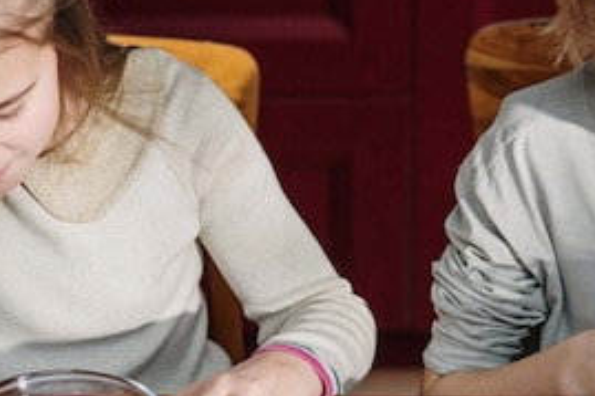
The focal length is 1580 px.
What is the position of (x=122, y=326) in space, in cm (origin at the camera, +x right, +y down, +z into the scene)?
(-17, 13, 157)

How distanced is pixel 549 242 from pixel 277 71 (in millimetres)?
1112

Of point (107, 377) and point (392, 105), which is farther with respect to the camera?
point (392, 105)

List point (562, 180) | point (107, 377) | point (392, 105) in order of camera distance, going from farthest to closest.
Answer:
1. point (392, 105)
2. point (562, 180)
3. point (107, 377)

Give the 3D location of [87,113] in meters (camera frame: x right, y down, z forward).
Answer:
(-0.20, -0.08, 1.50)

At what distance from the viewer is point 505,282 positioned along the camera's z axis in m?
1.46

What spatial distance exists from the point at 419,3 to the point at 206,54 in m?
0.96

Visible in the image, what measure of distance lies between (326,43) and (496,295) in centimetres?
113

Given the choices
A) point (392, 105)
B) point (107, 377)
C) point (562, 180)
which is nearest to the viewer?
point (107, 377)

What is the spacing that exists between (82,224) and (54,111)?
177 mm

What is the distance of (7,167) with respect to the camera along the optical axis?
1.38 m

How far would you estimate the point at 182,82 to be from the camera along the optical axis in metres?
1.53

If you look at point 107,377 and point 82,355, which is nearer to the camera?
point 107,377

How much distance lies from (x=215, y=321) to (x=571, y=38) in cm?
51

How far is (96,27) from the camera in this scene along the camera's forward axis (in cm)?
147

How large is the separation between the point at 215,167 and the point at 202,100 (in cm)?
6

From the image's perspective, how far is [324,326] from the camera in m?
1.39

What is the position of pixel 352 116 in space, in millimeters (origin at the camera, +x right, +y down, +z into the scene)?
(91, -134, 2592)

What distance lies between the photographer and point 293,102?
2.59m

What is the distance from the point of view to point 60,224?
1528mm

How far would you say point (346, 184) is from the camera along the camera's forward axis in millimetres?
2653

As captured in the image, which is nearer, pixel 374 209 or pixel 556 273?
pixel 556 273

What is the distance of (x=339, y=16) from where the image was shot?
2.53 m
